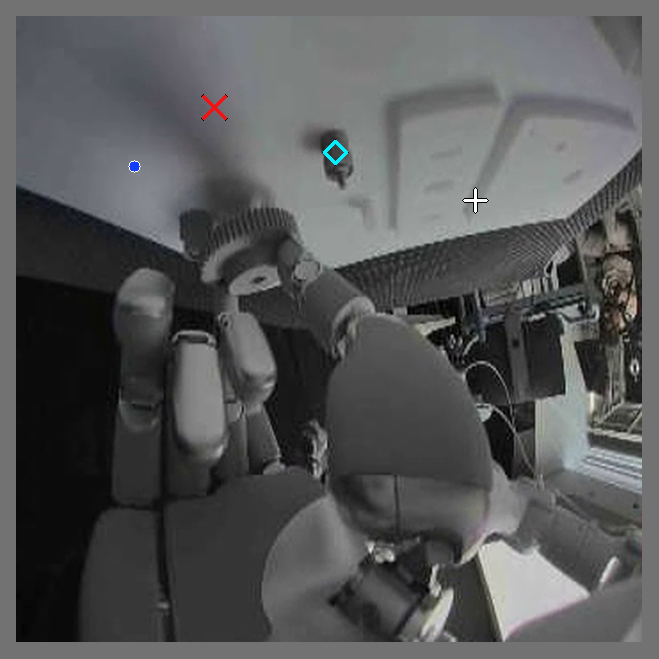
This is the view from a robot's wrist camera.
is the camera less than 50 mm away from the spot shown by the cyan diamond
nope
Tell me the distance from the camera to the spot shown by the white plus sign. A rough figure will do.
Somewhere near 156 mm.
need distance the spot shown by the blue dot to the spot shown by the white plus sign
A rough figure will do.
215 mm
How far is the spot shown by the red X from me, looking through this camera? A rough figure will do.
Estimated at 69 mm.
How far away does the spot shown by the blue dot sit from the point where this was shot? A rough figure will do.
The camera is 75 mm from the spot shown by the blue dot.
